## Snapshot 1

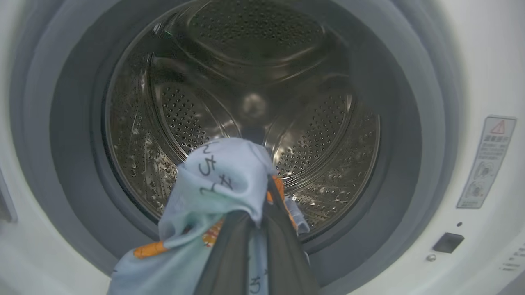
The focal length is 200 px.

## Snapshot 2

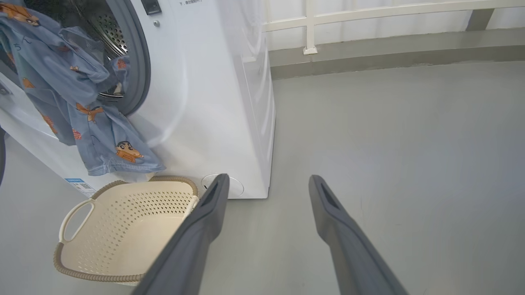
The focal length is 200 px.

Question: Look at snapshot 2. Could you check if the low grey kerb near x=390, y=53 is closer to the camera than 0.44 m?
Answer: nope

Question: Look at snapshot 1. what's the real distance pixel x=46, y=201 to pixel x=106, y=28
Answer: Roughly 0.141 m.

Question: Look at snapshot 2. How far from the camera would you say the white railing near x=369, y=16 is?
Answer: It's roughly 0.956 m from the lens.

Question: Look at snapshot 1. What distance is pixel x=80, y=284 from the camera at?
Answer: I'd estimate 0.179 m.

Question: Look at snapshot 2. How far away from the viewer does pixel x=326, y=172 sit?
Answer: Maybe 0.579 m.

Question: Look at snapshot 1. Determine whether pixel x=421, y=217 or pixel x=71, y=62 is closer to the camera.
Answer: Pixel x=71, y=62 is the nearer one.

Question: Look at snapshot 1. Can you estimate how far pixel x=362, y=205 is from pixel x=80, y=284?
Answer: 0.294 m or so.

